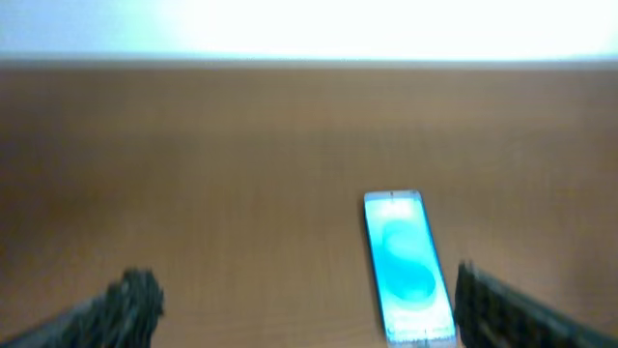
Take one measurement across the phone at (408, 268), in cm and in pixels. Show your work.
True size: about 7.4 cm
Endpoints: (375, 275), (439, 262)
Size in pixels = sqrt((439 - 375)^2 + (275 - 262)^2) = 65 px
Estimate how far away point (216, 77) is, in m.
0.484
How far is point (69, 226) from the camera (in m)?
0.356
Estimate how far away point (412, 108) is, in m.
0.475
